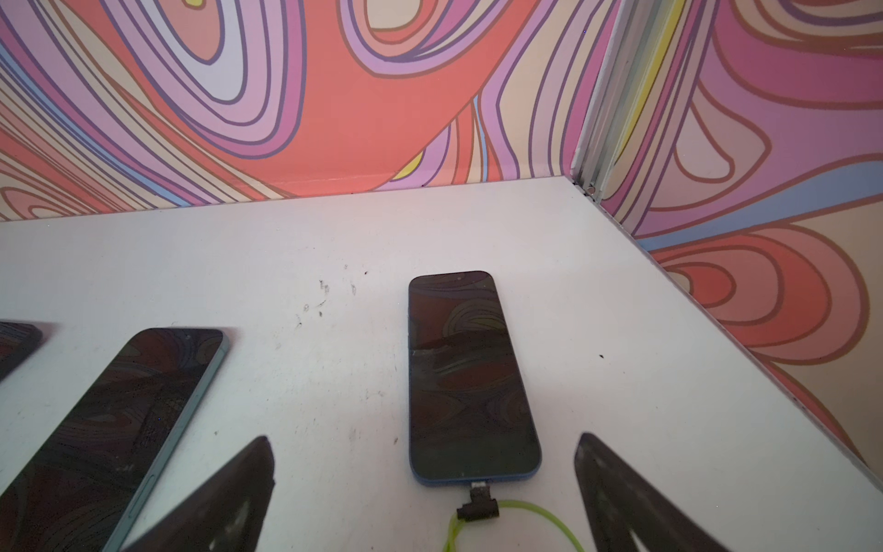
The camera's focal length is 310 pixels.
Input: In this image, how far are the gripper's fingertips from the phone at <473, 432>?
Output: About 9 cm straight-line.
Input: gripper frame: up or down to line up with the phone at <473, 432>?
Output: It's down.
